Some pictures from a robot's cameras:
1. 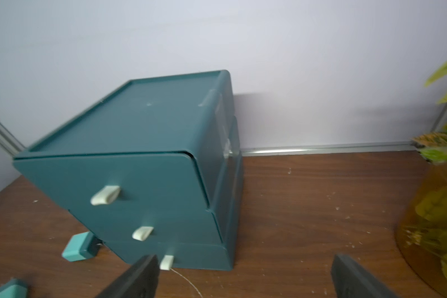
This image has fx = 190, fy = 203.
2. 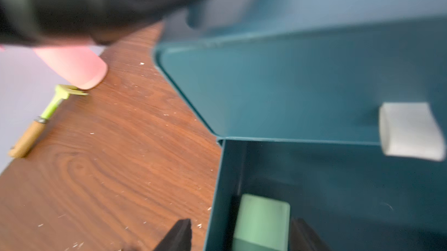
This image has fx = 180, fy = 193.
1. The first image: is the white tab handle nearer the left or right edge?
Left.
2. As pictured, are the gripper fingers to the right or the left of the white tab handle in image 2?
Left.
